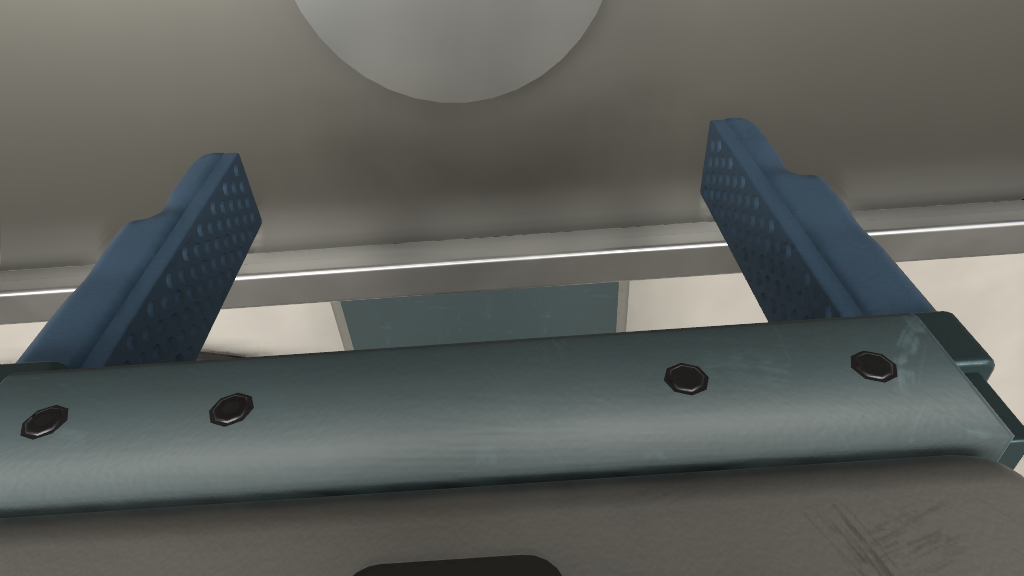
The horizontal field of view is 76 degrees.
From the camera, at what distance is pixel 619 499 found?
2.38 inches

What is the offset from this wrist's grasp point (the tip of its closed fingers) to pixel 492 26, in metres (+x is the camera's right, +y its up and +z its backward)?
(0.003, 0.045, -0.023)

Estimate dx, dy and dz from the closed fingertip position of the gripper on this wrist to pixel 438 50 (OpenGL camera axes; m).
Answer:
(-0.013, 0.040, -0.027)

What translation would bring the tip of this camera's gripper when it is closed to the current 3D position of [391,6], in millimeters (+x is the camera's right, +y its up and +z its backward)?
(-25, 49, -19)

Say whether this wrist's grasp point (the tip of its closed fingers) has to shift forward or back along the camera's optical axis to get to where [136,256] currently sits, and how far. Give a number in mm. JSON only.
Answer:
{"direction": "back", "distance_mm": 41}

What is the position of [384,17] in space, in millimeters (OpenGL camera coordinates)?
(-35, 75, -182)

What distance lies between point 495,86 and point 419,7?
0.03m

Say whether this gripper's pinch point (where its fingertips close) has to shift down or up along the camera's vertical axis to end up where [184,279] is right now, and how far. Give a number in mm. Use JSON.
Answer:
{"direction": "down", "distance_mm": 27}

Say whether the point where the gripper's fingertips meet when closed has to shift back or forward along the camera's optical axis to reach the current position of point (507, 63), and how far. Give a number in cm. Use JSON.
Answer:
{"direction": "forward", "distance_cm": 3.0}

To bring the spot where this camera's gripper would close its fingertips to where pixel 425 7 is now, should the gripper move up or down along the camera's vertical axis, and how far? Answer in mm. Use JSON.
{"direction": "up", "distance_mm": 49}

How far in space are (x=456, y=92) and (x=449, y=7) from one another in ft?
0.08

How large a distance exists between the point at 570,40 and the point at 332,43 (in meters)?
0.07

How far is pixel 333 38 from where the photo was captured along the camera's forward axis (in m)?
0.18

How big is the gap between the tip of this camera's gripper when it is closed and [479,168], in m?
0.06

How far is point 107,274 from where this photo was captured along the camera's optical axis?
0.12 meters

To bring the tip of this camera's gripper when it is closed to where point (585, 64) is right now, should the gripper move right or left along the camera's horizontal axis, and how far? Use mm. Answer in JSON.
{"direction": "right", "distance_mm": 31}

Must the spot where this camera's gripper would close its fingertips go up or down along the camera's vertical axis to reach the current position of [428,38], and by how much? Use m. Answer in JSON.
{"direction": "up", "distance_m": 0.042}

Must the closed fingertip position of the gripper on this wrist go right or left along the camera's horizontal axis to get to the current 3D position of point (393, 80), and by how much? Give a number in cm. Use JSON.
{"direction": "left", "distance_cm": 2.6}

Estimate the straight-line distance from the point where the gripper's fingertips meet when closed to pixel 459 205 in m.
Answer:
0.07

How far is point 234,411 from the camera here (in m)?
0.07
